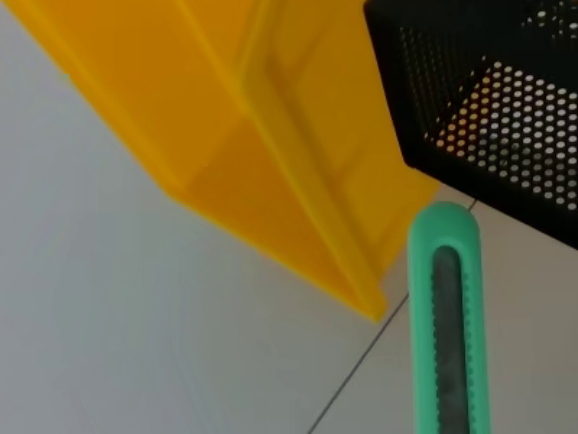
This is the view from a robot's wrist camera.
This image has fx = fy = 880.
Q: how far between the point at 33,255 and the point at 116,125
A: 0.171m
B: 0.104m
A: A: 0.171m
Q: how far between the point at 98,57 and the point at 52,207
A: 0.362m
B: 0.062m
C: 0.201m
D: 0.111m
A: C: 0.201m
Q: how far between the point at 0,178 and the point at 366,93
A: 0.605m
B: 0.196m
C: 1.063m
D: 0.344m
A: D: 0.344m
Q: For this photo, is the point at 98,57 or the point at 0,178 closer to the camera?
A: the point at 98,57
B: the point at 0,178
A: A: the point at 98,57
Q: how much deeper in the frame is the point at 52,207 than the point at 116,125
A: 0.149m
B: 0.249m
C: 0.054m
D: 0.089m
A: A: 0.149m
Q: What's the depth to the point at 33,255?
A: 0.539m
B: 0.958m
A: A: 0.539m
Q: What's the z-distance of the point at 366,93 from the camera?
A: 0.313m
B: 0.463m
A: A: 0.313m
